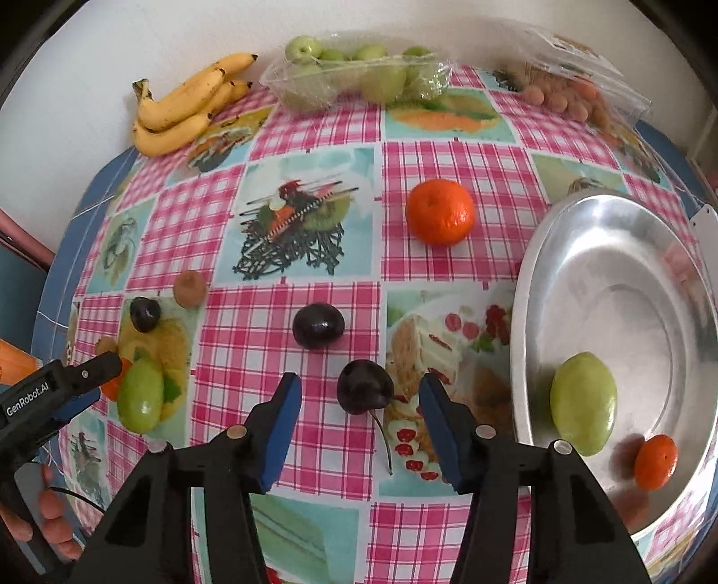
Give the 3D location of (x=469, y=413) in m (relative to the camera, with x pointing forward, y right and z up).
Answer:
(0.083, 0.038, -0.035)

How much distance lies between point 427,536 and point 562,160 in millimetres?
291

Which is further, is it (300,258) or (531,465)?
(300,258)

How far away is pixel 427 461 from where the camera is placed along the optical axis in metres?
0.123

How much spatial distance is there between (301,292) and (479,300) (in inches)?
4.12

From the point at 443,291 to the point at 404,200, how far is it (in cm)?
6.9

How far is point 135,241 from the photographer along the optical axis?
0.724 feet

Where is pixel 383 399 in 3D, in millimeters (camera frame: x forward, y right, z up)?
(124, 12, -43)

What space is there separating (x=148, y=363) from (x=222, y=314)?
0.068 m

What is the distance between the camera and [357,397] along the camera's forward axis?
4.89 inches

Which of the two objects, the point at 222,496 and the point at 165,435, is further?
the point at 165,435

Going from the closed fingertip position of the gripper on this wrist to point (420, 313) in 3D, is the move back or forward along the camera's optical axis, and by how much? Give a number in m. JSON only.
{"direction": "forward", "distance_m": 0.019}

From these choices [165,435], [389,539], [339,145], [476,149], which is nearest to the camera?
[389,539]

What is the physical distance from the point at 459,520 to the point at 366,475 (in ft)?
0.194

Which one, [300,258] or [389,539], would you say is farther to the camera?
[300,258]

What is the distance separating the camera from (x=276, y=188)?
19.7 cm

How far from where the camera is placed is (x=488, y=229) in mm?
157

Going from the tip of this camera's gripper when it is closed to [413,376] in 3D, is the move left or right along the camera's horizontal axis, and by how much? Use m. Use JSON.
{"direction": "right", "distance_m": 0.028}

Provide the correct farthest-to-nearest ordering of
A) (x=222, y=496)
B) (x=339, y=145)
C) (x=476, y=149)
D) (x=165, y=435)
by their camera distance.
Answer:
(x=339, y=145), (x=476, y=149), (x=165, y=435), (x=222, y=496)

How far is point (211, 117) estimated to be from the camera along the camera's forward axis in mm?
253

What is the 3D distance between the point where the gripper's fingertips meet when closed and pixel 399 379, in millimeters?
23

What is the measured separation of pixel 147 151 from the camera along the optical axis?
259mm

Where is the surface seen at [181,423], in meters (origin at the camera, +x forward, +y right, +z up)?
(0.150, -0.122, -0.079)

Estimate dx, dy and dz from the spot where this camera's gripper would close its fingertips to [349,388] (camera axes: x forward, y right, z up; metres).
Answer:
(-0.004, -0.005, -0.001)

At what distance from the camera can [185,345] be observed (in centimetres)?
16.8

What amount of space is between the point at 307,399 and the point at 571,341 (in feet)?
0.518

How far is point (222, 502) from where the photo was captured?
0.047 meters
